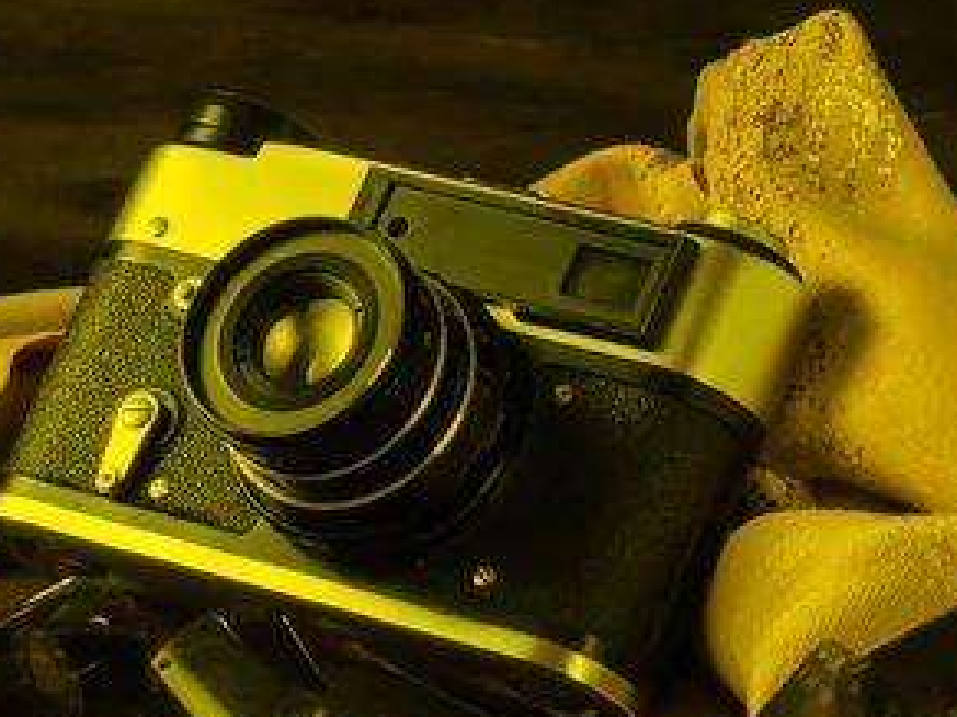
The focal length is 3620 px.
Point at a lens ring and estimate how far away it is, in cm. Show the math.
Pixel: (383, 448)
Endpoints: (277, 501), (478, 393)
Apparent span = sqrt((478 - 277)^2 + (501 - 393)^2) = 228 px
Real span: about 4.0 cm
Distance = focal length * real span / apparent span = 3620 * 4.0 / 228 = 63.5 cm
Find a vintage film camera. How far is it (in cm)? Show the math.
Pixel: (406, 409)
Endpoints: (50, 370), (754, 448)
Apparent span = sqrt((754 - 50)^2 + (448 - 370)^2) = 708 px
Real span: about 12.9 cm
Distance = focal length * real span / apparent span = 3620 * 12.9 / 708 = 66.0 cm
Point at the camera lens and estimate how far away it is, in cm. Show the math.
Pixel: (346, 383)
Endpoints: (225, 258), (468, 504)
Apparent span = sqrt((468 - 225)^2 + (504 - 258)^2) = 346 px
Real span: about 6.2 cm
Distance = focal length * real span / apparent span = 3620 * 6.2 / 346 = 64.9 cm
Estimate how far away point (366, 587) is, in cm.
65.9
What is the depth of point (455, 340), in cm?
64.7
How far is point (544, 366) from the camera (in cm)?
66.7
